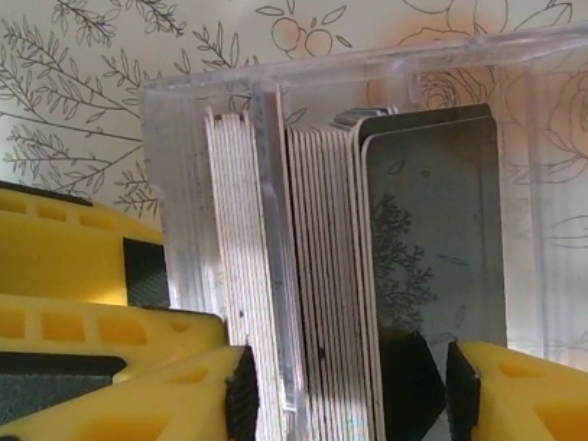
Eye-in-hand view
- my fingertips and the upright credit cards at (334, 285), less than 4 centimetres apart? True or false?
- true
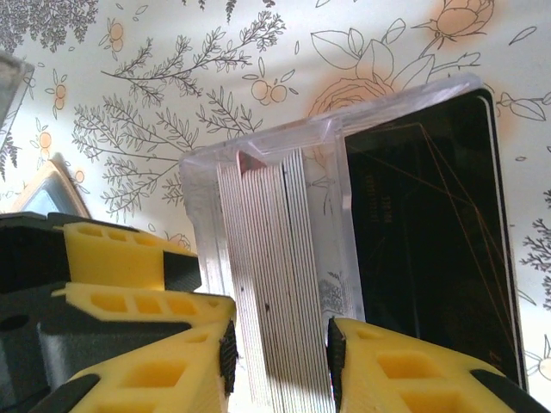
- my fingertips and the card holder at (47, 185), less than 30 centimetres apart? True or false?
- true
